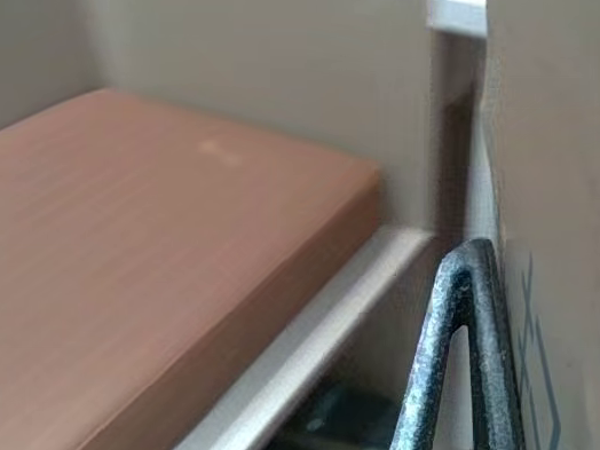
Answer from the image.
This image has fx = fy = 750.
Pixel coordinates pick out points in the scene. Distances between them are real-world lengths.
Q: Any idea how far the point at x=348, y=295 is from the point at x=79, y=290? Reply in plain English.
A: Taking depth into account, the point at x=348, y=295 and the point at x=79, y=290 are 27.5 cm apart.
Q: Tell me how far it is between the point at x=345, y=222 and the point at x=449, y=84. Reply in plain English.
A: The actual distance between the point at x=345, y=222 and the point at x=449, y=84 is close to 19.3 cm.
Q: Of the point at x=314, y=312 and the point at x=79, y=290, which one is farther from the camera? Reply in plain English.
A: Of the point at x=79, y=290 and the point at x=314, y=312, the one with the larger depth is the point at x=314, y=312.
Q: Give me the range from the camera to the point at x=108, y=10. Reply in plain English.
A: From the viewpoint of this photo, the point at x=108, y=10 is 101.1 cm away.
